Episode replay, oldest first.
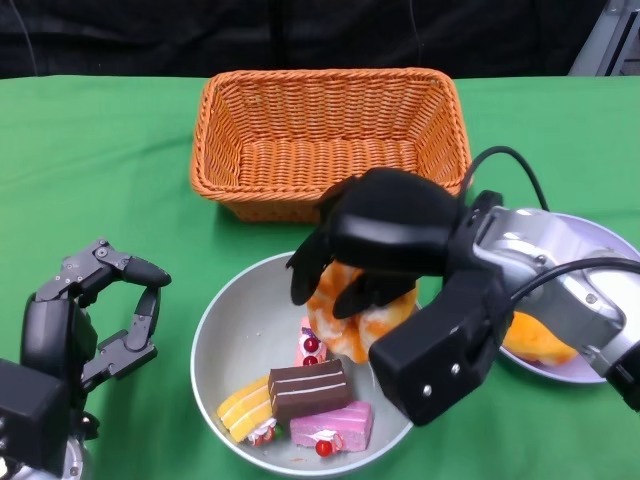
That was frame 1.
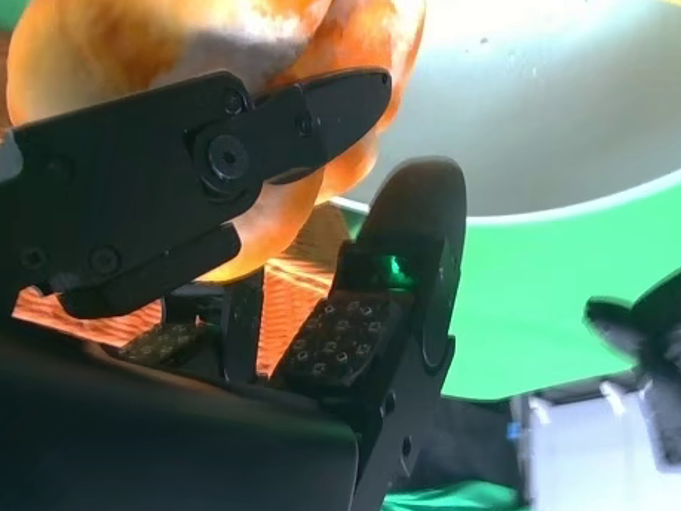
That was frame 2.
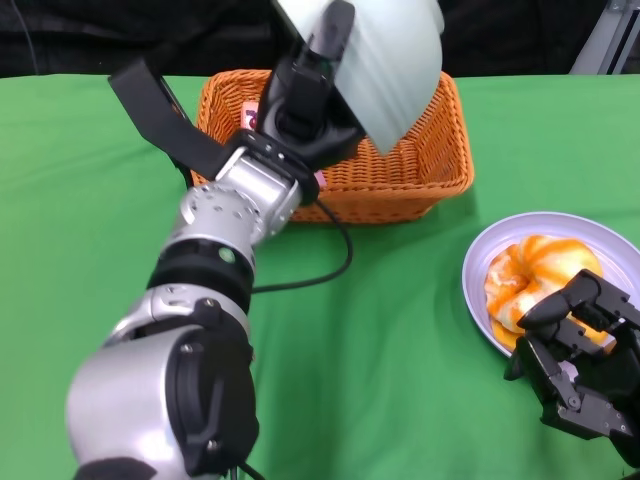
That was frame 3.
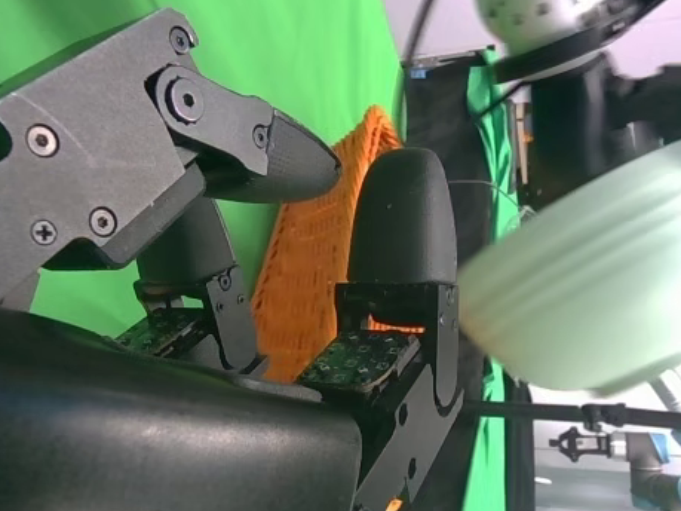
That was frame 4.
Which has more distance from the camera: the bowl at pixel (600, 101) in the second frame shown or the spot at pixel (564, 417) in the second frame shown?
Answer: the spot at pixel (564, 417) in the second frame shown
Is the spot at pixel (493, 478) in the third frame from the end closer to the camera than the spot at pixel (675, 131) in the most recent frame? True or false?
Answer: false
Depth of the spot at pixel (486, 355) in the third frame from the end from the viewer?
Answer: 577 millimetres
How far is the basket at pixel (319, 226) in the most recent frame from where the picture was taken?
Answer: 422 millimetres
